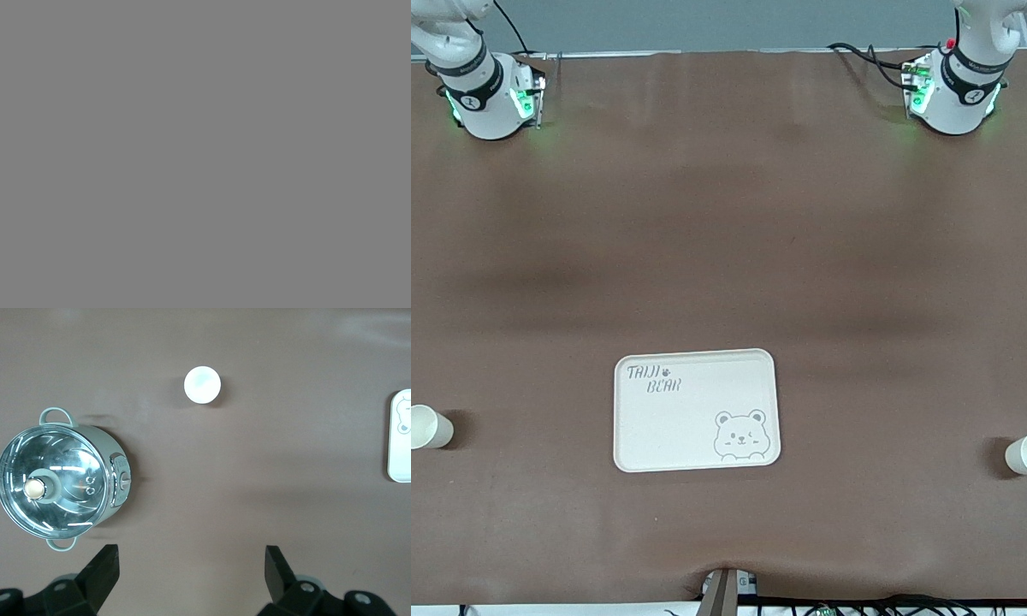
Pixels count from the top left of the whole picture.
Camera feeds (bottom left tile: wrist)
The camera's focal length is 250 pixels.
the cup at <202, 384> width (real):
79 mm
